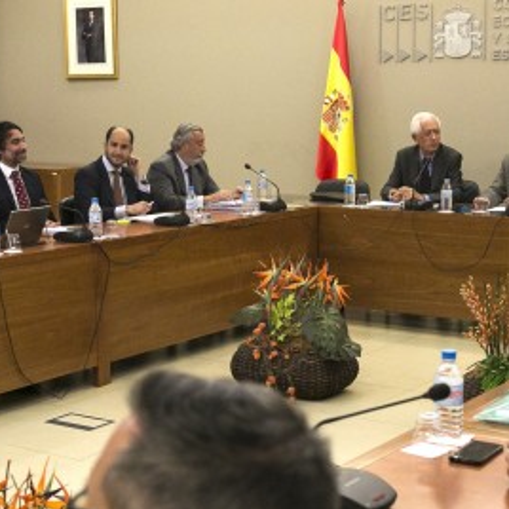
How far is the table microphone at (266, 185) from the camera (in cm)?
750.4
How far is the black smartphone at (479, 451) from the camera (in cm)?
272.8
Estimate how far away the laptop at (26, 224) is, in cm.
594.5
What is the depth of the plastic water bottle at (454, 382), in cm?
295.8
